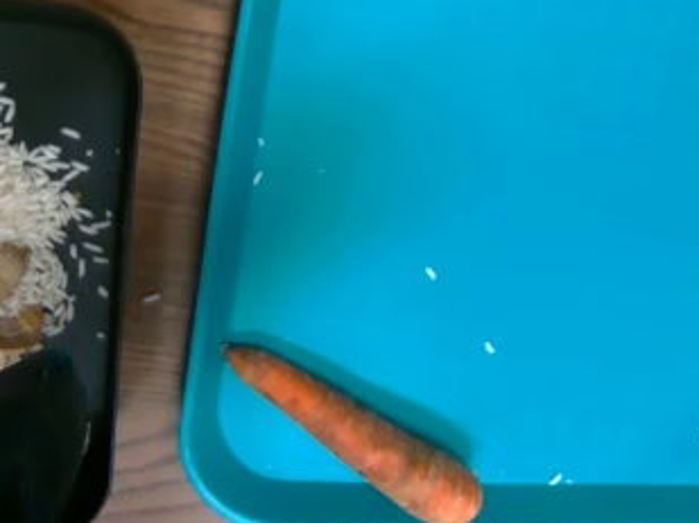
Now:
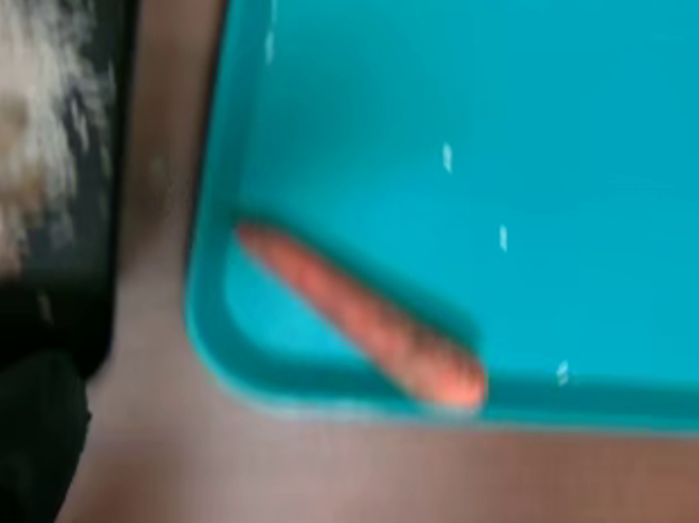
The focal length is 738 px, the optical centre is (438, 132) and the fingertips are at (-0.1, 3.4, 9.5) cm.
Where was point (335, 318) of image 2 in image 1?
[329, 439]
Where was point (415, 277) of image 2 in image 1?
[405, 393]
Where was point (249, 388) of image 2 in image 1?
[246, 520]
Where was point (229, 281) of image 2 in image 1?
[224, 412]
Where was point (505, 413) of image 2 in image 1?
out of view
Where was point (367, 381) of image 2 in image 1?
[363, 505]
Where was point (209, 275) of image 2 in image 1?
[204, 405]
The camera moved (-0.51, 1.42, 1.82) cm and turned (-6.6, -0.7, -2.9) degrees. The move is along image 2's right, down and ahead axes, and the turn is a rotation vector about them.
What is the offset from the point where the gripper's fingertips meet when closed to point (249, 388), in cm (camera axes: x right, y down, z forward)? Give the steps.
Same point in image 1: (246, 520)
Lens distortion: small, but the shift is too small to rely on once the turn is undone
Estimated depth ≈ 28.9 cm
Right of the camera = (x − centre x) × depth / focal length = (249 − 438) × 28.9 / 738 = -7.4 cm
Down from the camera = (y − centre y) × depth / focal length = (388 − 132) × 28.9 / 738 = 10.0 cm
Offset = (right, down, depth) − fingertips = (-7.4, 10.0, 28.9) − (-0.1, 3.4, 9.5) = (-7.3, 6.6, 19.4) cm
Would closing now pinch that exact spot? no
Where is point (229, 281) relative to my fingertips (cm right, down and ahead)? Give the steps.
Same point in image 1: (224, 412)
Lens distortion: small
Without the rotation = (224, 412) rotated by (6.6, 0.7, 2.9) degrees = (230, 307)
Parallax in y = 307 − 281 = 26 px
Pixels from centre = 307 − 132 = 175 px
Depth = (focal length × move down − pixels from centre × move ahead) / parallax = (738 × 1.42 − 175 × 1.82) / 26 = (1047.96 − 318.5) / 26 = 729.46 / 26 = 28.1 cm
Right of the camera = (x − centre x) × depth / focal length = (229 − 438) × 28.1 / 738 = -8.0 cm
Down from the camera = (y − centre y) × depth / focal length = (281 − 132) × 28.1 / 738 = 5.7 cm
Offset = (right, down, depth) − fingertips = (-8.0, 5.7, 28.1) − (-0.1, 3.4, 9.5) = (-7.9, 2.3, 18.6) cm
Would closing now pinch that exact spot? no
